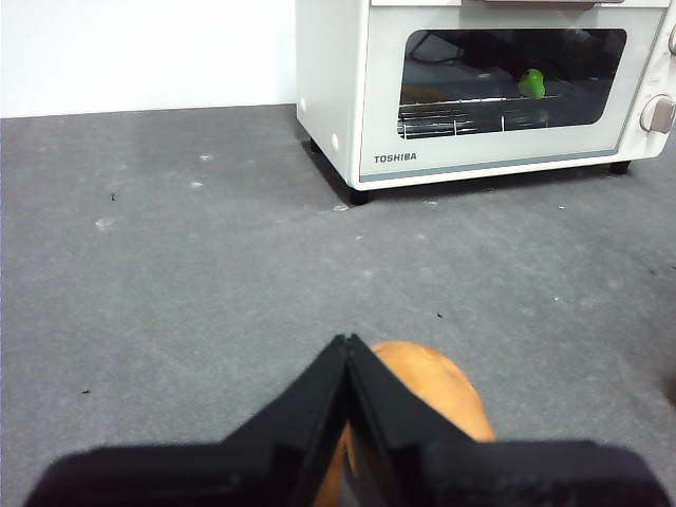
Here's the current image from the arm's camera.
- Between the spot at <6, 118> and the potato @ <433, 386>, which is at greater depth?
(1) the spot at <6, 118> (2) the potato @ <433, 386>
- 1
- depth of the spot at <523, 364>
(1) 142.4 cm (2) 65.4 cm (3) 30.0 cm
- 3
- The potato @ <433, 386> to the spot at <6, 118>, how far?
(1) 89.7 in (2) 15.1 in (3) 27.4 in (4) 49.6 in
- 3
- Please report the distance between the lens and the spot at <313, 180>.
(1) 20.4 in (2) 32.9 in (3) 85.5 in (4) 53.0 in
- 1
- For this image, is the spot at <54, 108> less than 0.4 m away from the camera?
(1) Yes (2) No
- 2
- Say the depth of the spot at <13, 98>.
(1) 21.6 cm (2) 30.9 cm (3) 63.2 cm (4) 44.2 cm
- 3
